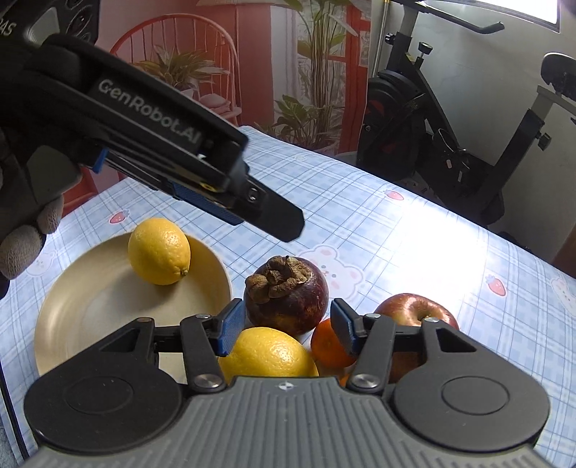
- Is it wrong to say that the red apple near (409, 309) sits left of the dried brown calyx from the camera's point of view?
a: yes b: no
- a
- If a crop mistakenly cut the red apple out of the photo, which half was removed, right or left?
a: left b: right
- b
